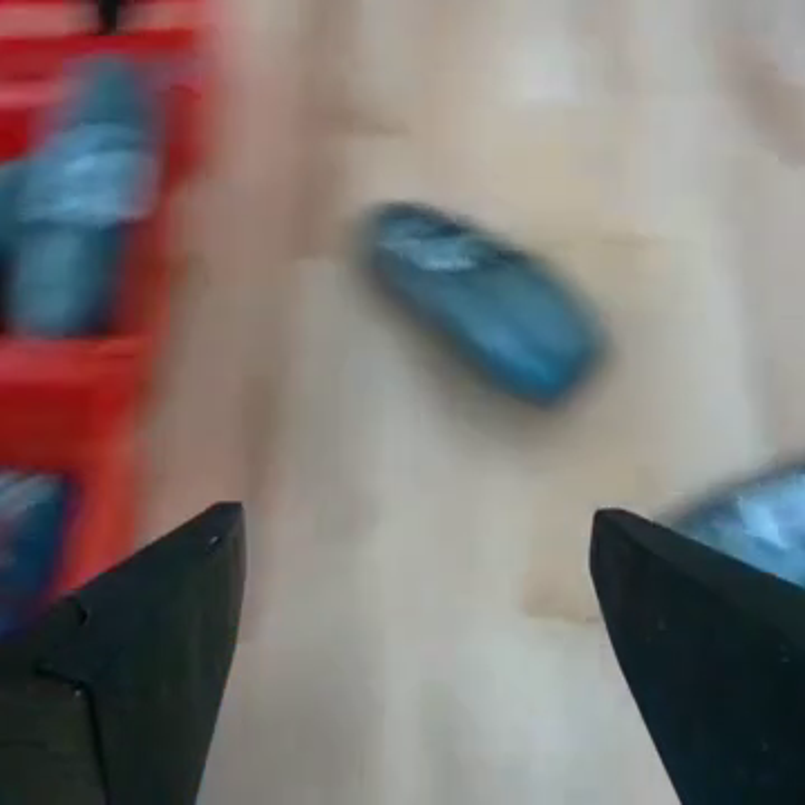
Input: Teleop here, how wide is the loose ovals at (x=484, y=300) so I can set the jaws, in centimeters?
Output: I'd estimate 4.2 cm.
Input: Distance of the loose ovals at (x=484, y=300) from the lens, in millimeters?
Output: It's 246 mm away.
